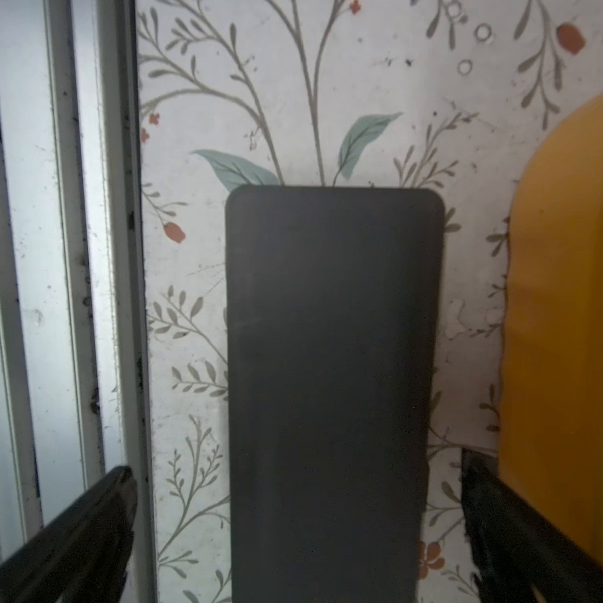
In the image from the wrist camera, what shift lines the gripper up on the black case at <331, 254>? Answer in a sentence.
For the TCP to aim directly at the black case at <331, 254>, the required in-plane correction is 0.9 cm to the right and 5.1 cm up.

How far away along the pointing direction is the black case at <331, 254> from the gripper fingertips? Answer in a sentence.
The forward offset of the black case at <331, 254> from the gripper's fingertips along the tool axis is 3.9 cm.

